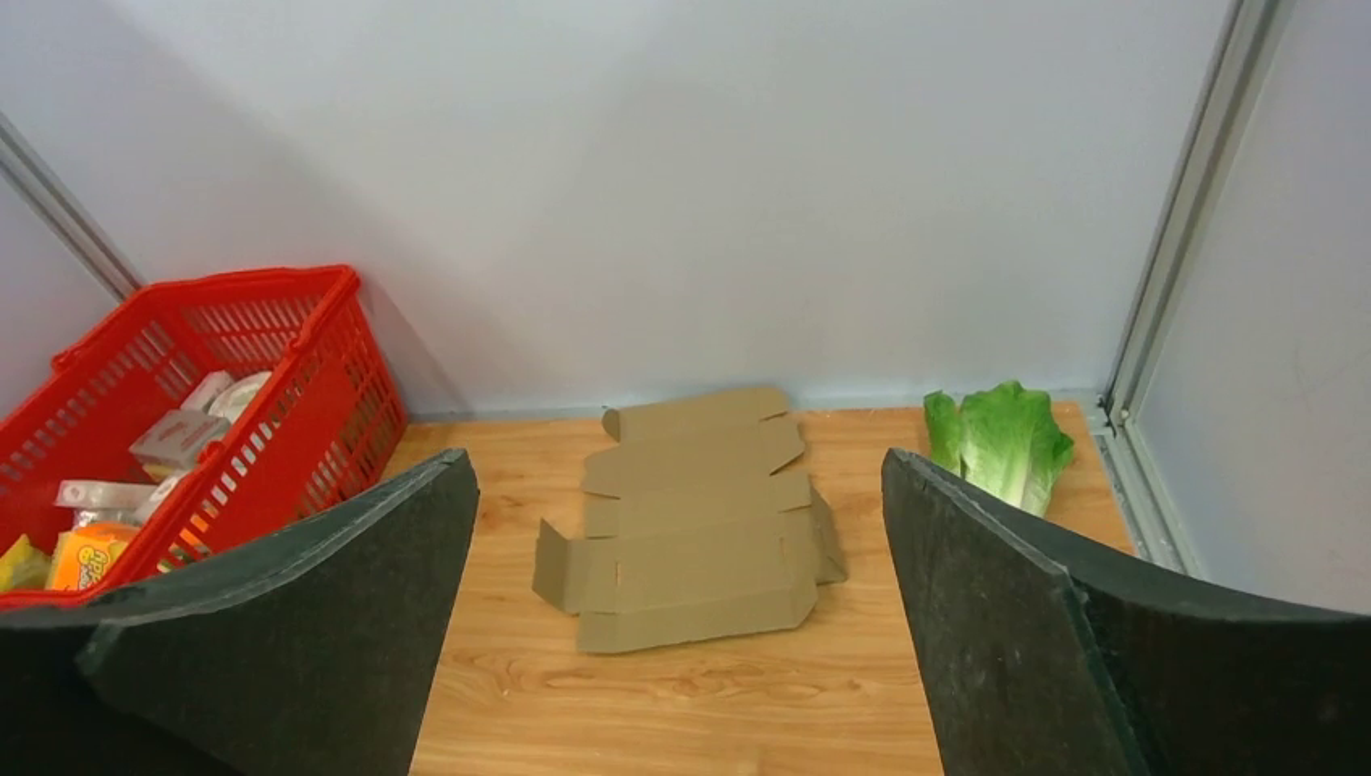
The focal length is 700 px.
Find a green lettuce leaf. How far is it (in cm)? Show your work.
Location: (993, 442)
Edges: (924, 398), (1066, 467)
Span in the image = sqrt((1066 - 924)^2 + (467 - 398)^2) = 158 px
Actual span: about 14.6 cm
Distance from the camera = focal length * actual span / span in the image = 700 * 14.6 / 158 = 64.7 cm
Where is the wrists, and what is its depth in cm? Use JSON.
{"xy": [324, 623], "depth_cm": 8.7}
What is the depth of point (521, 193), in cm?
73.2
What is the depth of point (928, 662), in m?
0.121
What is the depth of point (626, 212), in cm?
73.2
